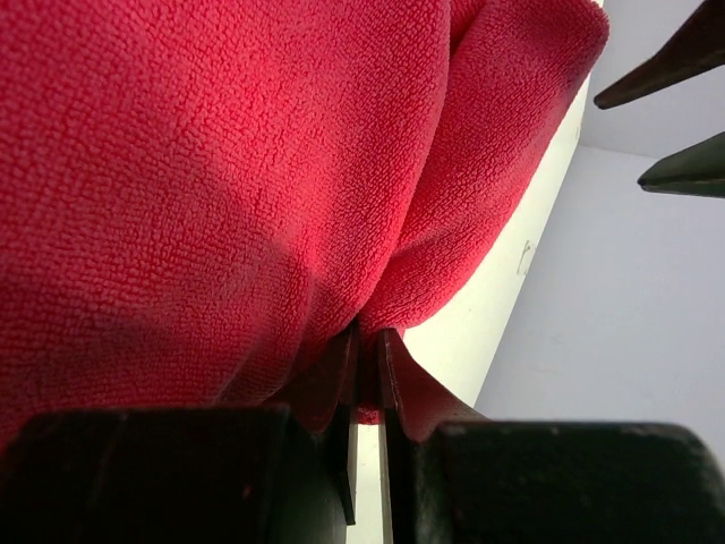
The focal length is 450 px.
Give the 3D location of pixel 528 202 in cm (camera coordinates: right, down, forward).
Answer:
(16.5, -8.1, 46.8)

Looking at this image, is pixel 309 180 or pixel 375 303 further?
pixel 375 303

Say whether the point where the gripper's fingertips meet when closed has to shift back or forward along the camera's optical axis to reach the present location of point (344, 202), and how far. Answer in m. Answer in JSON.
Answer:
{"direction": "back", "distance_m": 0.028}

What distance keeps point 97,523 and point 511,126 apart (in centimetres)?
13.9

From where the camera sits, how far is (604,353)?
2.007 ft

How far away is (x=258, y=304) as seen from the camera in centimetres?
10.8

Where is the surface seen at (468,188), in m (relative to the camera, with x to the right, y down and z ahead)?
(0.030, -0.028, 0.137)

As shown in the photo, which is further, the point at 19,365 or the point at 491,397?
the point at 491,397

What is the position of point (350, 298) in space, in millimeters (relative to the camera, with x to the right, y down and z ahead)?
(-6, 6, 132)

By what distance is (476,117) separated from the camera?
0.448 feet

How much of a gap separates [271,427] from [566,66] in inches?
5.77

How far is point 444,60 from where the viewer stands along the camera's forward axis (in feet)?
0.39

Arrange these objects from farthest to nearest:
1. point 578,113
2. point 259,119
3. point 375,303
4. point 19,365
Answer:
1. point 578,113
2. point 375,303
3. point 259,119
4. point 19,365

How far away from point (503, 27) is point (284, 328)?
0.374 feet

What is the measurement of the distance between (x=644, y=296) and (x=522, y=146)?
1.952 feet

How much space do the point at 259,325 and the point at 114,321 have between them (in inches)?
1.53

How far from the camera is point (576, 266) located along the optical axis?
0.67 meters

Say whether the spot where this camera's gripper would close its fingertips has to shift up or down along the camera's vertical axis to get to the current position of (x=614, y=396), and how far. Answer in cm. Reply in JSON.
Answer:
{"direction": "down", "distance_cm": 13.8}

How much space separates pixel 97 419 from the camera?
0.03 metres

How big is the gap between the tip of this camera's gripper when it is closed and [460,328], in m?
0.23

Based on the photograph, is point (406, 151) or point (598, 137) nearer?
point (406, 151)

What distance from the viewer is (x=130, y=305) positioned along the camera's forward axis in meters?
0.08

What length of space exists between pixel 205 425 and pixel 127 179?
0.170 feet

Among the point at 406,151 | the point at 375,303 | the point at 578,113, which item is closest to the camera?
the point at 406,151

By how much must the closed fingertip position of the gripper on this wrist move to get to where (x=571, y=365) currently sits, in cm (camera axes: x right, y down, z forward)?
(28.0, 10.2, 46.8)

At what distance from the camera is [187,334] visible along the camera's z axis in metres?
0.09

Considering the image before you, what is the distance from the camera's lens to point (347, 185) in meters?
0.12
